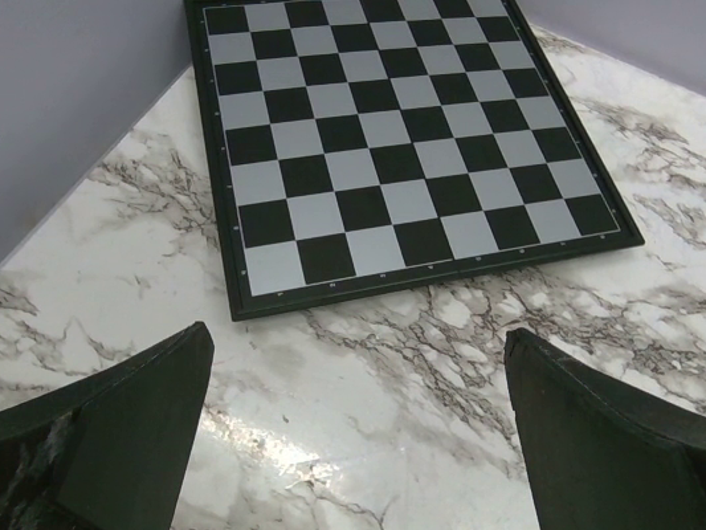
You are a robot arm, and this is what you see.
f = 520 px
(1) Is pixel (53, 31) in excess of 20 centimeters from the lens? Return JSON.
Solution: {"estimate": true}
(2) Would pixel (531, 391) be farther from the viewpoint than pixel (285, 115)? Return JSON.
Solution: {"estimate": false}
(3) Compute the depth of pixel (473, 342) in camera coordinates. Report lengths in cm. Return JSON.
Solution: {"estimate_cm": 36.5}
(4) Is distance camera to pixel (607, 33) smaller than 100 centimeters? Return JSON.
Solution: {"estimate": true}
(5) Estimate the distance between the camera and pixel (423, 139). Report lengths in cm. Return JSON.
Solution: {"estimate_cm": 41.9}
(6) Is the gap between the camera and pixel (270, 341) smaller than 17 centimeters? Return JSON.
Solution: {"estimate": false}
